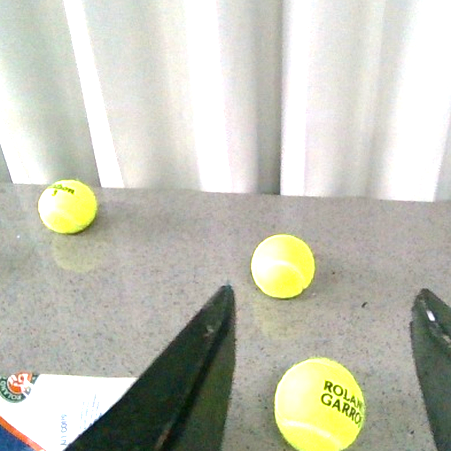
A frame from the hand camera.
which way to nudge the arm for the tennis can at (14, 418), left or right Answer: Left
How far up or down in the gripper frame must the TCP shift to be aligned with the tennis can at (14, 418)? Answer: Down 212 mm
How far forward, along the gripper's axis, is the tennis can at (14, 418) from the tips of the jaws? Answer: 113 mm
